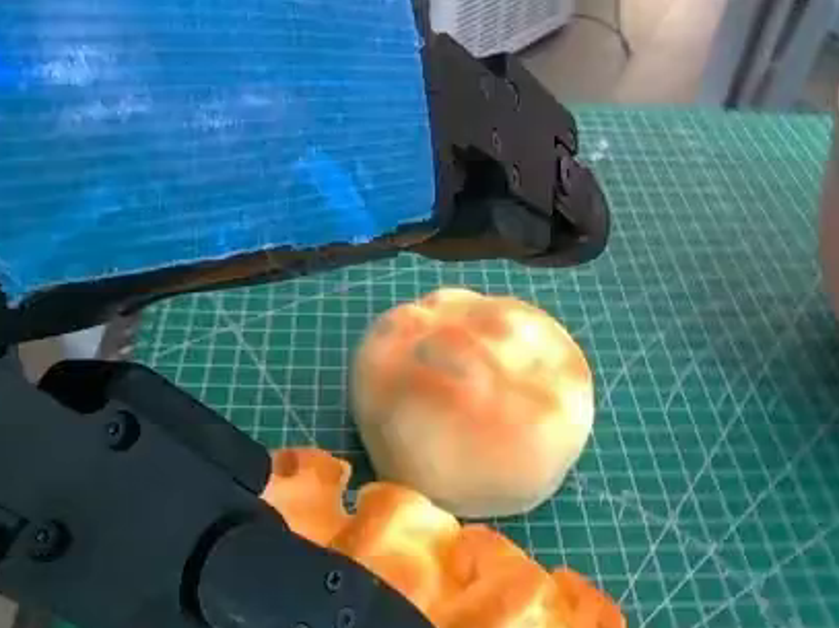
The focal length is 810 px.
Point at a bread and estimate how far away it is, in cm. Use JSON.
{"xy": [473, 388], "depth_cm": 22.7}
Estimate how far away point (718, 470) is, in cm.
27.6
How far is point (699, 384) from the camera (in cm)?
30.6
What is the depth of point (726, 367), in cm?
31.5
